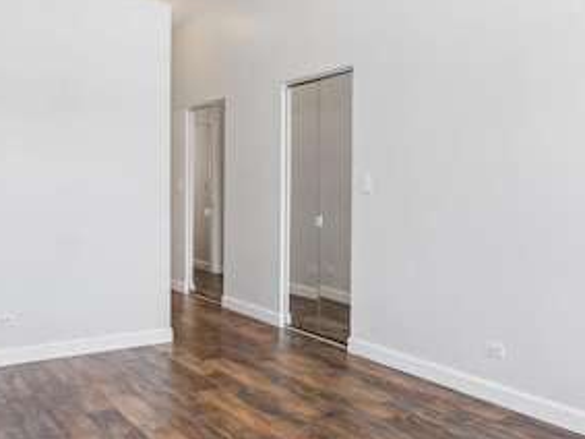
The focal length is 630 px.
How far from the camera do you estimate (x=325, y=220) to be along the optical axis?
5.09 m

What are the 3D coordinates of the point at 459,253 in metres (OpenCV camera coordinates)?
(1.00, 0.20, 3.82)

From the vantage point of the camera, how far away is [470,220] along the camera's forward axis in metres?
3.75

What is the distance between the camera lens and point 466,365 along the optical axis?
150 inches

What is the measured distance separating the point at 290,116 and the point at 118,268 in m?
1.90

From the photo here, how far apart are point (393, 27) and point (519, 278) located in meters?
1.83

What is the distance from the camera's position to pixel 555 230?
10.9ft

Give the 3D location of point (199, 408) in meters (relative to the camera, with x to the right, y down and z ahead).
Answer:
(-0.51, 1.02, 3.44)

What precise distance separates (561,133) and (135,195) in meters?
2.98

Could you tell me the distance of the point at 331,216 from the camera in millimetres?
5007

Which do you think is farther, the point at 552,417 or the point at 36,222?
the point at 36,222

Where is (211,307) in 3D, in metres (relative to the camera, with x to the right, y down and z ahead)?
(-0.81, 0.86, 6.27)

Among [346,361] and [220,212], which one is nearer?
[346,361]

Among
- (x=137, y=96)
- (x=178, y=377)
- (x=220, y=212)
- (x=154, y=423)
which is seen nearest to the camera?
(x=154, y=423)

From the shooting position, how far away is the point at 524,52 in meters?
3.40

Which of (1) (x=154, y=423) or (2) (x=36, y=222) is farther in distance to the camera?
(2) (x=36, y=222)

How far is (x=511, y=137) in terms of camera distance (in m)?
3.49

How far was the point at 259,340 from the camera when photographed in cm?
500

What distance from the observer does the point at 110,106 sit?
4587mm

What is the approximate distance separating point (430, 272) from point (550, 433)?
1159 millimetres

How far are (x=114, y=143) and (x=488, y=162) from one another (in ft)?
8.72

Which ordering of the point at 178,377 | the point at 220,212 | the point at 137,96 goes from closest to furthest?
the point at 178,377 → the point at 137,96 → the point at 220,212

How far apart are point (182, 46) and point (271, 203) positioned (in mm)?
2491
